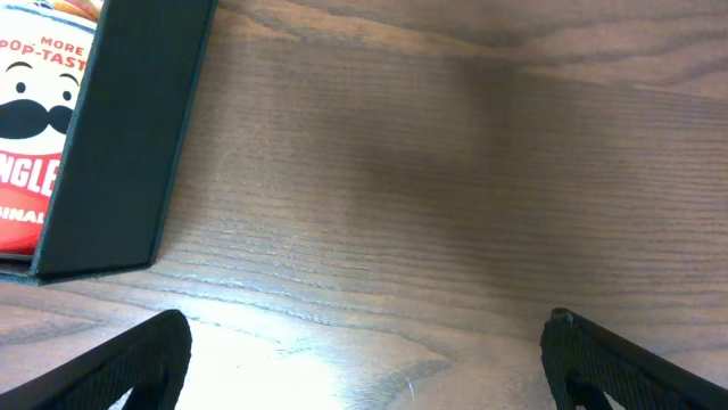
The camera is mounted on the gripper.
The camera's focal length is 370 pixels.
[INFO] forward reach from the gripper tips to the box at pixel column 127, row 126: 10 centimeters
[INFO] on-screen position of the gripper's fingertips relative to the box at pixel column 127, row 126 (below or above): below
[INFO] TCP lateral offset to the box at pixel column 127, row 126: 11 centimeters left
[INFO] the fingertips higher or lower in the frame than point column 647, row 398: higher
